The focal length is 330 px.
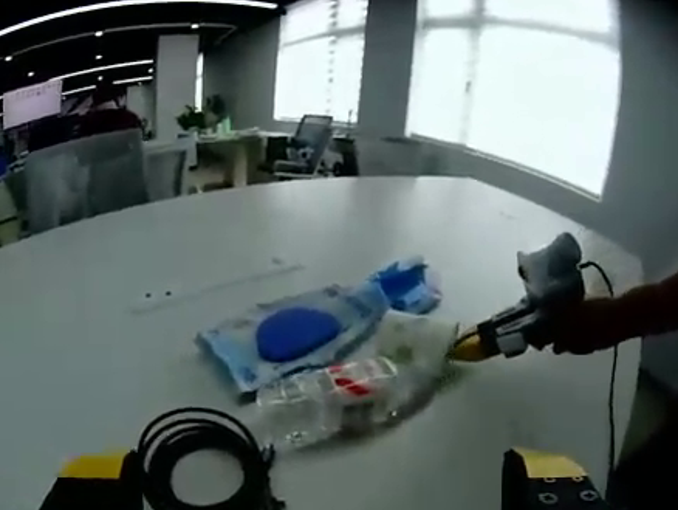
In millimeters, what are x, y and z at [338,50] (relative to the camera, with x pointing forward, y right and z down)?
(2985, -10, -2169)

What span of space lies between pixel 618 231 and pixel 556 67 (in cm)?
109.6

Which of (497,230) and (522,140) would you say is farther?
(522,140)

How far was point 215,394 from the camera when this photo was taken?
1.003 ft

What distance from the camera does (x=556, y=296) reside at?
0.277 meters

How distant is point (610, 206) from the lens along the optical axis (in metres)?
1.463

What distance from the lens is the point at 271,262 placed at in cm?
56.4

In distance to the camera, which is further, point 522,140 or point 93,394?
point 522,140

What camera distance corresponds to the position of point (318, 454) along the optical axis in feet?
0.835

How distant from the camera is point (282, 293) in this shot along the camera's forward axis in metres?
0.478

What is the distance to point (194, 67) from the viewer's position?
4278 mm

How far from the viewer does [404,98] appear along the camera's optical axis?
252.0 centimetres

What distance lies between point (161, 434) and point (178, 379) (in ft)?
0.250

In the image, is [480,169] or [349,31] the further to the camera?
[349,31]

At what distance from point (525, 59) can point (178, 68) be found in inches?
187.95

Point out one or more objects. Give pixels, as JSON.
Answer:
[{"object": "coiled black cable", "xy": [195, 467]}]

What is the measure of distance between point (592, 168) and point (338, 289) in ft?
6.504

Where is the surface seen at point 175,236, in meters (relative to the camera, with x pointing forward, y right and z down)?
(0.658, -0.356, -0.049)
